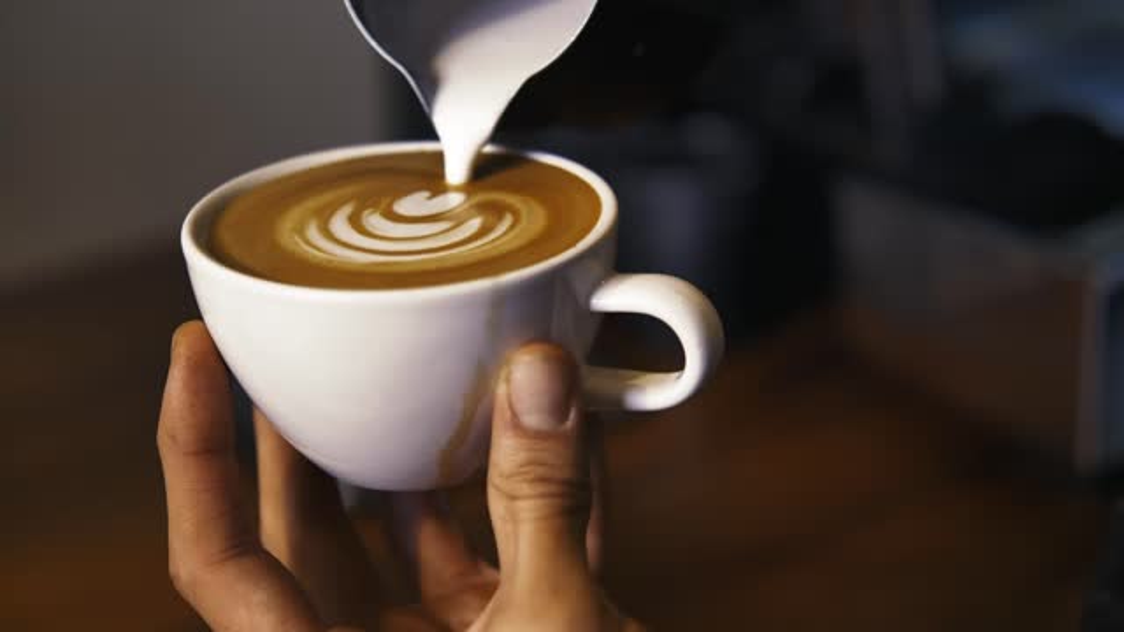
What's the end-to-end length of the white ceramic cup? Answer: 4.4 in
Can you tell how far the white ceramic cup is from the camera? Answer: 15.5 in
